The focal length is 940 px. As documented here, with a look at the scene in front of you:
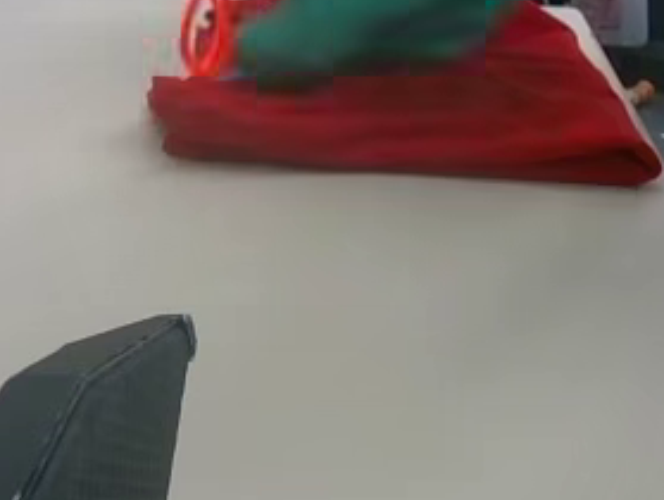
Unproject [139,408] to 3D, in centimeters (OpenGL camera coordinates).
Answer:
(-1.7, -1.4, -8.7)

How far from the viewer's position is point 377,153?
40.3 centimetres

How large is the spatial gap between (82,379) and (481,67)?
1.267 feet

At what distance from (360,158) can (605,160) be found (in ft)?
0.35

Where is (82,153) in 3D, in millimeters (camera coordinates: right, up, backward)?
(-110, 43, -426)

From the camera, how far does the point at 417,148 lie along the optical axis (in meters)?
0.40

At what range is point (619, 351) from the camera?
299 mm

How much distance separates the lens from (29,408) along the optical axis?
2.94 inches

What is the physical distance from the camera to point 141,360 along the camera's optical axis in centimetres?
8.8

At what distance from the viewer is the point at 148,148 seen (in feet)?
1.43

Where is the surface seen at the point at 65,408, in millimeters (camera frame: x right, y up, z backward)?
(-20, -12, -74)

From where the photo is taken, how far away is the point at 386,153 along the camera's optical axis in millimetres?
401

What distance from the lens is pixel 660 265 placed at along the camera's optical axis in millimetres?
354

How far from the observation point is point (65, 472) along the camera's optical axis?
0.230 ft
